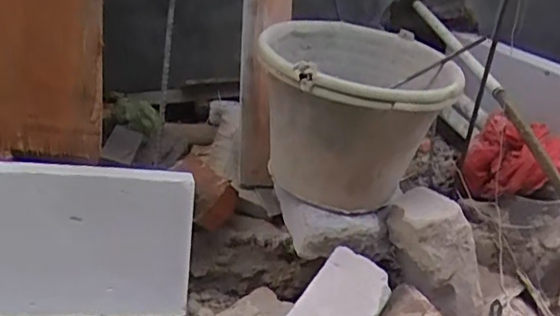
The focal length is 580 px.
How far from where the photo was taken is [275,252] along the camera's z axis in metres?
0.928

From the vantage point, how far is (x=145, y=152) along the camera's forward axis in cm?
110.7

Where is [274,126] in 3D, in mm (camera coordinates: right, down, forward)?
(-8, -49, 894)

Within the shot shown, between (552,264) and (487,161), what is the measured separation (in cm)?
21.5

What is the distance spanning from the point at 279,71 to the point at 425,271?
1.183 ft

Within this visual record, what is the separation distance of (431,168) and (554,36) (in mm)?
519

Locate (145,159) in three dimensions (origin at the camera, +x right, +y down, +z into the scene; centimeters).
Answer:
(-25.9, 0.2, 110.5)

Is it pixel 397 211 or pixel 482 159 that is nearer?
pixel 397 211

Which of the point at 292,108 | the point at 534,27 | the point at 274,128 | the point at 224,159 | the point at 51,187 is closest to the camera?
the point at 51,187

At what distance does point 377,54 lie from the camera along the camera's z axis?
37.31 inches

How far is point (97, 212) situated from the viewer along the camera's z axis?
2.544 ft

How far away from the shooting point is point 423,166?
1.183 meters

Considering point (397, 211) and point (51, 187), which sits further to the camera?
point (397, 211)

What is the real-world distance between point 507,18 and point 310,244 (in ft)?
1.598

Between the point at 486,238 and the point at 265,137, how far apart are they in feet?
1.399

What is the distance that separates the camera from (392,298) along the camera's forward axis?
83.6 centimetres

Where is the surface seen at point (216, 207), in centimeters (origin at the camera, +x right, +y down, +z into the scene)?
(-9.4, 7.5, 86.2)

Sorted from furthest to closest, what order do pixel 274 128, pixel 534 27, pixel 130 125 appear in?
pixel 534 27 → pixel 130 125 → pixel 274 128

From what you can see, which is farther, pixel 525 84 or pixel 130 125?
pixel 130 125

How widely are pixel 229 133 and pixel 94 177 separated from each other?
421 mm

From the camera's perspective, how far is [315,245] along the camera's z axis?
0.839m

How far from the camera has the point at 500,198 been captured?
0.994 m

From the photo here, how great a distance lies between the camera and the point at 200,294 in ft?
2.936
